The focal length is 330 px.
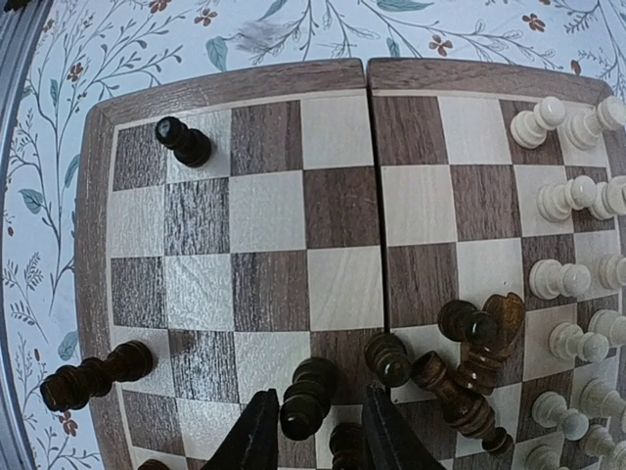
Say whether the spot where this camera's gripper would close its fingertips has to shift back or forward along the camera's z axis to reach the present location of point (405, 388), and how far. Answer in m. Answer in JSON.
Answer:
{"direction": "forward", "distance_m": 0.022}

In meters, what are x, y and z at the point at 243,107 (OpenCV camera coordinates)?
(-0.030, -0.053, 0.132)

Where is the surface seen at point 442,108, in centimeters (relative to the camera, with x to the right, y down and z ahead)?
(5.3, -5.2, 12.6)

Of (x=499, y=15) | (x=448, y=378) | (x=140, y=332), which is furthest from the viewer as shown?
(x=499, y=15)

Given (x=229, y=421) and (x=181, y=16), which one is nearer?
(x=229, y=421)

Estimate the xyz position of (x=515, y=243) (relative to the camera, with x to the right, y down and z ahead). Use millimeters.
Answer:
(81, 4, 118)

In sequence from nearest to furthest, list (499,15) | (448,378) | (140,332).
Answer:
(448,378) → (140,332) → (499,15)

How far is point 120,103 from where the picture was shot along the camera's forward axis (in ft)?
0.46

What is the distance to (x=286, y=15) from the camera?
164mm

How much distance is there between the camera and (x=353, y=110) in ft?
0.42

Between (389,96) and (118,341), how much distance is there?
159 mm

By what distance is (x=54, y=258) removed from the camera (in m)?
0.16

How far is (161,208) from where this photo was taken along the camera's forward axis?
13.1 cm

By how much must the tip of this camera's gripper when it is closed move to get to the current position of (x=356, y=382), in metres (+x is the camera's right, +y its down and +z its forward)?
(0.014, 0.004, 0.024)

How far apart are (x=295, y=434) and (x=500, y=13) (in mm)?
239

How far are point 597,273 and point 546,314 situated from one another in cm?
3.5

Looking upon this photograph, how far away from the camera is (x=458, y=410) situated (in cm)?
10.0

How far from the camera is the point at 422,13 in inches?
6.24

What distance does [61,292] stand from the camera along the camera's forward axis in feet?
0.52

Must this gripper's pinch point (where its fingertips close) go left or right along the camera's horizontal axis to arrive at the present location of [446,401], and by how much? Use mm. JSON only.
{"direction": "right", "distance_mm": 46}

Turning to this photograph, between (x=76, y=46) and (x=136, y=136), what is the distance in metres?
0.14

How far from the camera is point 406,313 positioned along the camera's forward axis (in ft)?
0.39

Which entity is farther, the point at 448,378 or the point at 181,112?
the point at 181,112

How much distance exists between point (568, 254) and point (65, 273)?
0.26 metres

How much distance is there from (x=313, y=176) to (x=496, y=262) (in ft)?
0.26

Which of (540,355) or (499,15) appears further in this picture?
(499,15)

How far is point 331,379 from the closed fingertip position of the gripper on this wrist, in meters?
0.02
